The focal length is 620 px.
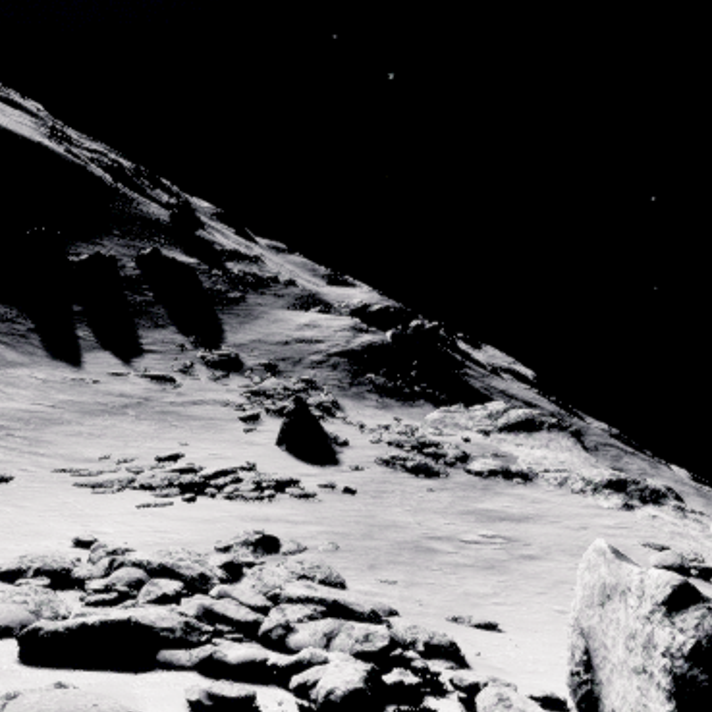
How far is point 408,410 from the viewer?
1615 inches

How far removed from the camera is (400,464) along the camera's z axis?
2764 cm

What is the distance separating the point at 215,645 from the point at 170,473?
15.0 m

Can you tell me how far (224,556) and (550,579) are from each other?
8449 millimetres

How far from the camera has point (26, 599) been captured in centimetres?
976

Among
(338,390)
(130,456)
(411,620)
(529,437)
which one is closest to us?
(411,620)

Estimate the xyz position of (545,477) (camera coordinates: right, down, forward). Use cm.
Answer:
(929, 588, 2948)

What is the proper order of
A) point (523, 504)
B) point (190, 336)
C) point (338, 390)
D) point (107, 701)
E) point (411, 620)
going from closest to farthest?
point (107, 701) < point (411, 620) < point (523, 504) < point (338, 390) < point (190, 336)

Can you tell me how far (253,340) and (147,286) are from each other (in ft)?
39.8

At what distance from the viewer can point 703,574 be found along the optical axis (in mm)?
18198

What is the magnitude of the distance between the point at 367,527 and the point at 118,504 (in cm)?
720

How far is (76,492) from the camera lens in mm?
20980

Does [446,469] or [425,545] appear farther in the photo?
[446,469]

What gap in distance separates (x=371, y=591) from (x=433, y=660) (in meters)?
3.97

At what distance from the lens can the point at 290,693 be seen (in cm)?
749

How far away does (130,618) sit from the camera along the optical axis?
812cm

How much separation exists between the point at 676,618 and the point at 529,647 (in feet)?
21.0

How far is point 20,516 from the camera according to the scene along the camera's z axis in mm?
17724

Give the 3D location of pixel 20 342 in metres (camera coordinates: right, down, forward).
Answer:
(-18.69, -0.97, 38.85)

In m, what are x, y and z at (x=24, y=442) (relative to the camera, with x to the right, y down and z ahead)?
(-12.20, 3.14, 26.07)

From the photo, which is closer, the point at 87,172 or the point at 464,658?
the point at 464,658

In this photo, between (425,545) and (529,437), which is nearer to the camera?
(425,545)

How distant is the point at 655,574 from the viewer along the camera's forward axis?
20.4ft
